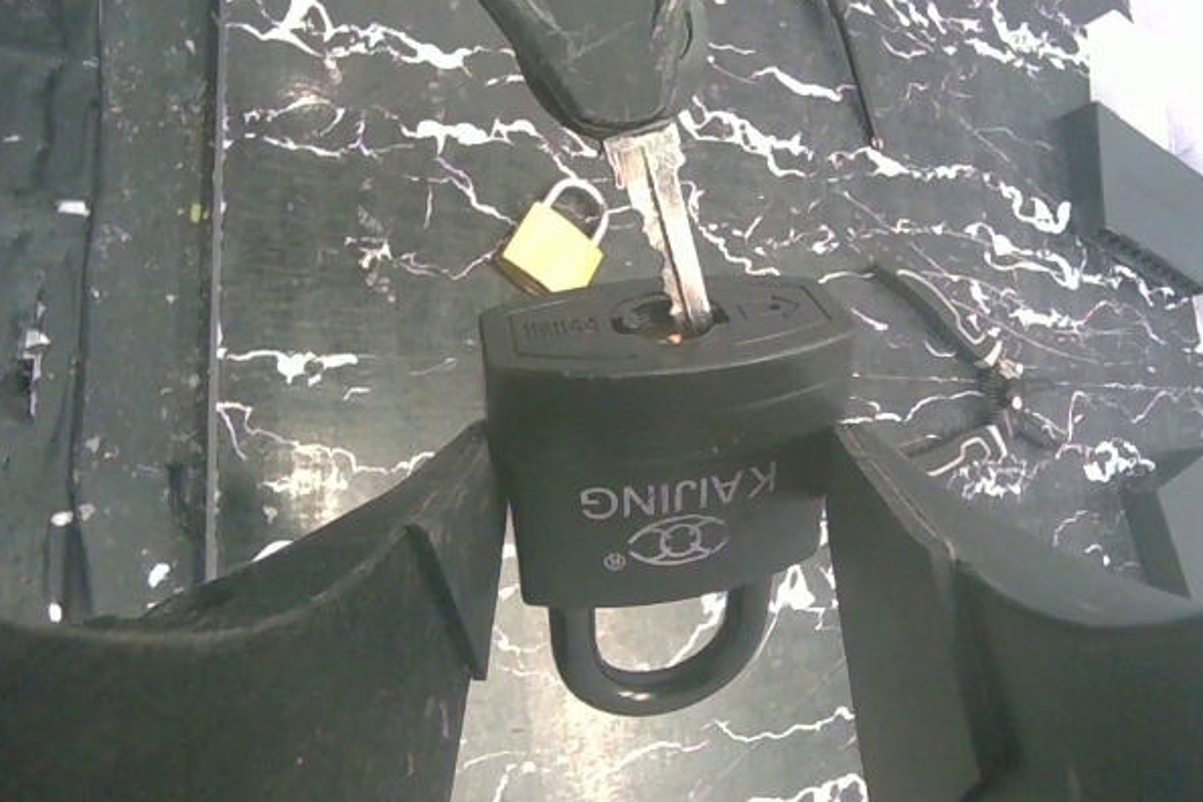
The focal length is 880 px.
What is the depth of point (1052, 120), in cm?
63.4
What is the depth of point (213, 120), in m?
0.304
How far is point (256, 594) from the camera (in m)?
0.075
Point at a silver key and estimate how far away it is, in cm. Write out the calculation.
Pixel: (643, 154)
Opposite edges: (640, 135), (688, 336)
Apparent span = √((688 - 640)² + (336 - 135)²) = 207 px
Physical span ≈ 3.0 cm
Distance = focal length × physical span / apparent span = 880 × 3.0 / 207 = 12.8 cm
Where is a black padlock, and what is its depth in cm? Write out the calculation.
Pixel: (655, 428)
Opposite edges: (512, 507), (817, 484)
Apparent span = √((817 - 512)² + (507 - 484)²) = 306 px
Physical span ≈ 4.7 cm
Distance = focal length × physical span / apparent span = 880 × 4.7 / 306 = 13.5 cm
